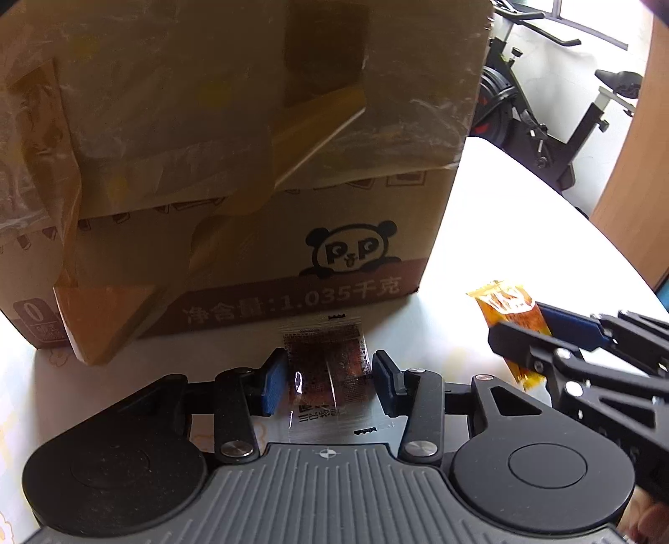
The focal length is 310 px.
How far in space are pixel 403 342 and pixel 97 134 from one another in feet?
0.53

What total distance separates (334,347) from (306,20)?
13.7cm

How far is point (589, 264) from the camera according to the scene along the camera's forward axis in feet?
0.71

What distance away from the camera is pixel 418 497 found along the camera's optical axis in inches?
1.79

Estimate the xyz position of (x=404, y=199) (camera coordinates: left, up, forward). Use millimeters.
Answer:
(-32, 35, 126)

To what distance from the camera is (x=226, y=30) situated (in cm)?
6.2

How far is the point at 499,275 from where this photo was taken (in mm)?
200

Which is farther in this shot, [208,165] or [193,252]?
[193,252]

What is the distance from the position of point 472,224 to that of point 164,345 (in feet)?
0.79

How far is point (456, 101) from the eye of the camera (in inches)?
3.73

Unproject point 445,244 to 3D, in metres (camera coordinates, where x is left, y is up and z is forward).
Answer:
(-0.087, 0.029, 0.218)

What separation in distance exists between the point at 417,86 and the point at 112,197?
0.353 ft

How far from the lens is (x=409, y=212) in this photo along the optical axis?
13.1cm

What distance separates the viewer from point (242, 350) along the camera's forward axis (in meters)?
0.15

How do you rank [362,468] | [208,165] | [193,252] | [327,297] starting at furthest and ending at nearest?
1. [327,297]
2. [193,252]
3. [208,165]
4. [362,468]

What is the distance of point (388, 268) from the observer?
15.4 cm

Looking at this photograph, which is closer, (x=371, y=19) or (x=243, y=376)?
(x=371, y=19)
